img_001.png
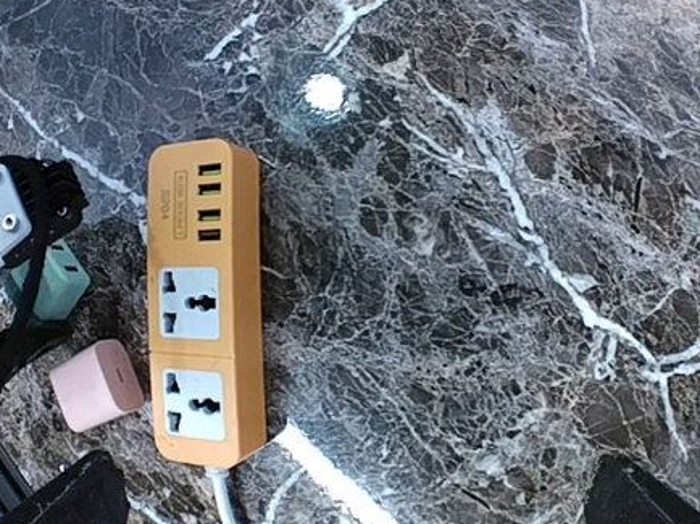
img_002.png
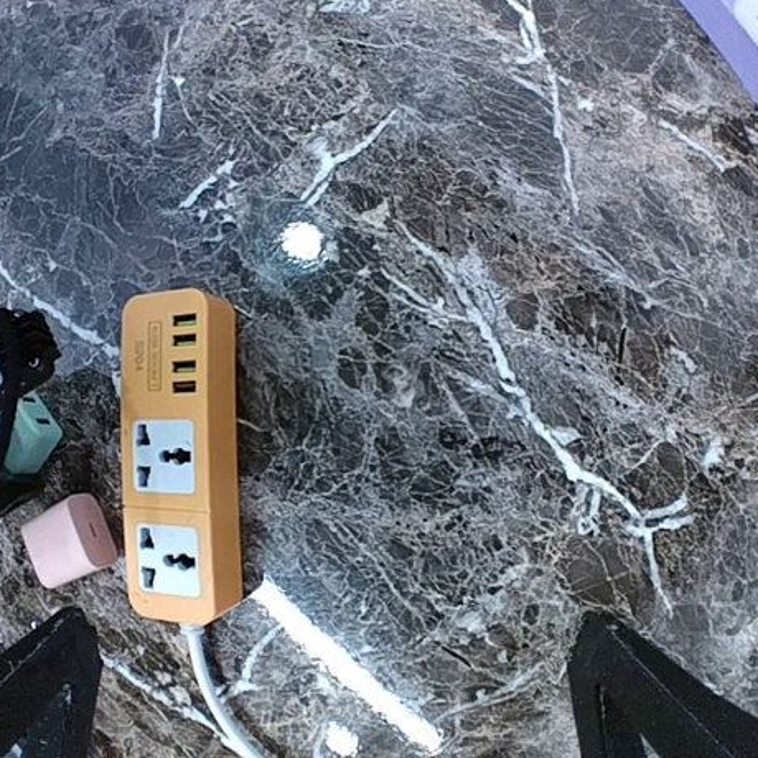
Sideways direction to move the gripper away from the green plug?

right

